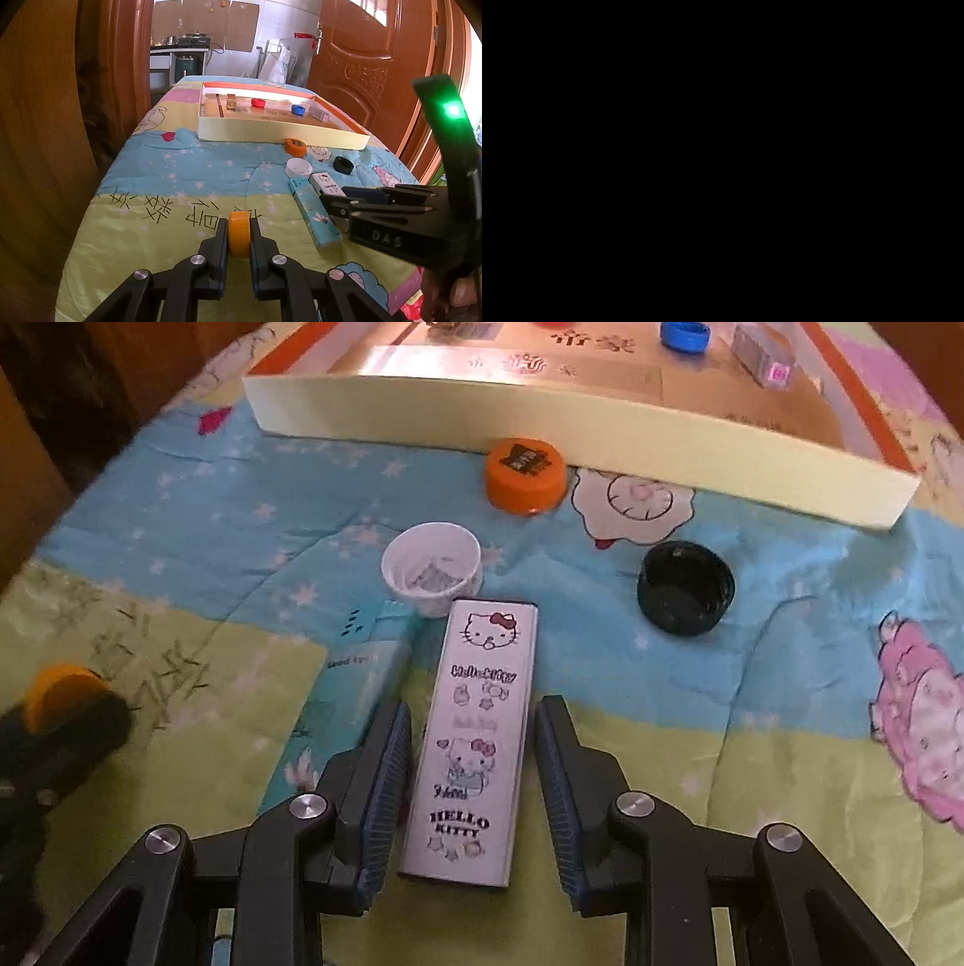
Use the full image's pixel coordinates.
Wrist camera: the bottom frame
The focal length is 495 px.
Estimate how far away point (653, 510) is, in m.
0.173
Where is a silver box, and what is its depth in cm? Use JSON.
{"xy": [761, 353], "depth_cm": 21.6}
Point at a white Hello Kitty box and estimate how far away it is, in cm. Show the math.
Location: (476, 739)
Edge pixels: (423, 733), (523, 748)
Apparent size = √((523 − 423)² + (748 − 733)²) = 101 px
Physical size ≈ 2.4 cm
Depth = focal length × physical size ÷ apparent size = 495 × 2.4 ÷ 101 = 11.8 cm
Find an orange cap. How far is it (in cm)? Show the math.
Location: (524, 475)
Edge pixels: (483, 476), (567, 476)
Apparent size = 567 − 483 = 84 px
Physical size ≈ 3.0 cm
Depth = focal length × physical size ÷ apparent size = 495 × 3.0 ÷ 84 = 17.7 cm
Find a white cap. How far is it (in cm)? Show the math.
Location: (430, 569)
Edge pixels: (395, 595), (473, 535)
Apparent size = √((473 − 395)² + (595 − 535)²) = 98 px
Physical size ≈ 3.1 cm
Depth = focal length × physical size ÷ apparent size = 495 × 3.1 ÷ 98 = 15.7 cm
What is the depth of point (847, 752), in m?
0.110
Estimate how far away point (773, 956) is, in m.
0.044
